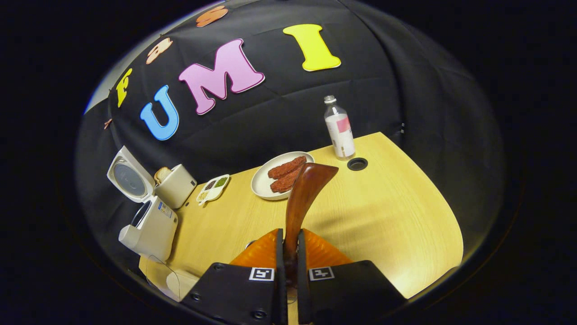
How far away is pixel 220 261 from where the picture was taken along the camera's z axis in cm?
23.4

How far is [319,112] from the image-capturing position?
55.4 centimetres

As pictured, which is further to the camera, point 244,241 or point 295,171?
point 295,171

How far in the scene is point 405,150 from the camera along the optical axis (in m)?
0.597

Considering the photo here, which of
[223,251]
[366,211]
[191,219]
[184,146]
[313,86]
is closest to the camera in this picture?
[366,211]

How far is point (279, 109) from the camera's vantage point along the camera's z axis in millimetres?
552

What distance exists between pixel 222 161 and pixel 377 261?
0.758 meters

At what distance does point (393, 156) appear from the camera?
30.4 centimetres

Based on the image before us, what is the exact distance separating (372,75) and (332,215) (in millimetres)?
649

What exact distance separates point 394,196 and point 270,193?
299 millimetres

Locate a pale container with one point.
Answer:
(168, 277)

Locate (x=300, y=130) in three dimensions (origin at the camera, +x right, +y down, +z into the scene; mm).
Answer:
(50, -172, 603)

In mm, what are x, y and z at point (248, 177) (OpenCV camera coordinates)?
(-150, 49, 528)

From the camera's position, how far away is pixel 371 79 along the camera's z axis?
0.447 metres

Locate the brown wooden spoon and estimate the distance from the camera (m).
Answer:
(307, 188), 0.109 m

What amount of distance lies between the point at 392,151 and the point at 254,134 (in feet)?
1.765

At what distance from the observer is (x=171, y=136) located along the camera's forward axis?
594mm

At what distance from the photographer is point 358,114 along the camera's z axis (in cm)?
54.9

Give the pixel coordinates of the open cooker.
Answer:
(148, 225)

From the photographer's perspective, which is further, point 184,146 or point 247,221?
point 184,146

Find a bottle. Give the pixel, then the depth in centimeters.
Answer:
[340, 130], 32.8 centimeters
